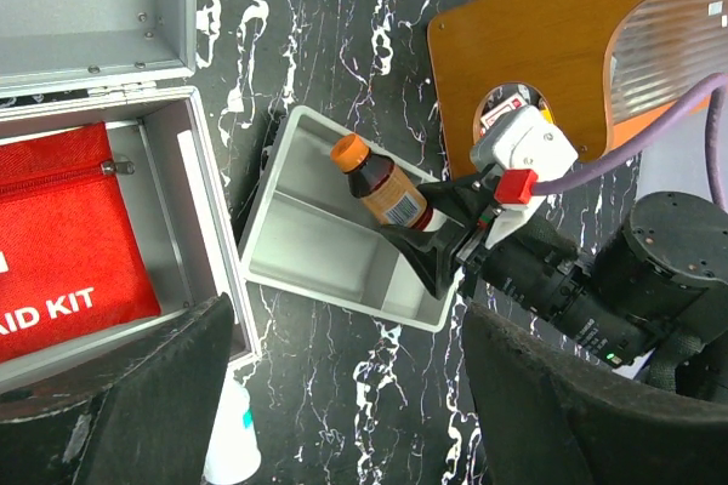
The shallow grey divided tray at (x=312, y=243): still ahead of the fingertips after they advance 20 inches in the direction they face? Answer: no
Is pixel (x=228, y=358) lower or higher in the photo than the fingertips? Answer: lower
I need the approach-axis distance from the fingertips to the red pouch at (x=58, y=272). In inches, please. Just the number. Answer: 3.5
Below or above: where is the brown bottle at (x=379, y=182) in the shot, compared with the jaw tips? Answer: above
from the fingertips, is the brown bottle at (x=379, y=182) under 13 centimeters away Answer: no
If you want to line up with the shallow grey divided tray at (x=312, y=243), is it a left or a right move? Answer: left
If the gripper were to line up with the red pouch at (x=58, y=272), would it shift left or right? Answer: left
